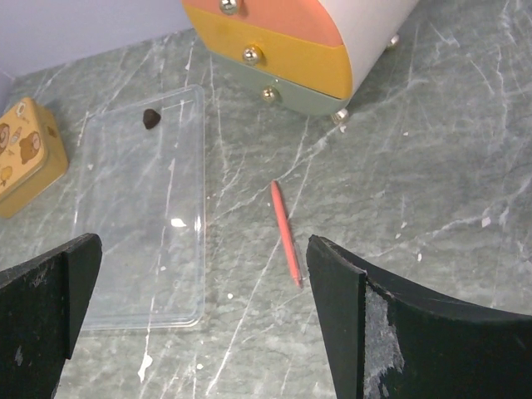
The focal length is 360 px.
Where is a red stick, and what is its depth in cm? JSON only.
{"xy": [284, 230], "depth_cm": 45.8}
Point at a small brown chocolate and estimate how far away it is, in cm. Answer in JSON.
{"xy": [152, 118], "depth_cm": 61.6}
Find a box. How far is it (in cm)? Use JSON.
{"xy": [17, 160], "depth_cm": 65.3}
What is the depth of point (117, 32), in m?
0.713
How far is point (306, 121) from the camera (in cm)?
50.8
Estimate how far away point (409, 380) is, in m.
0.071
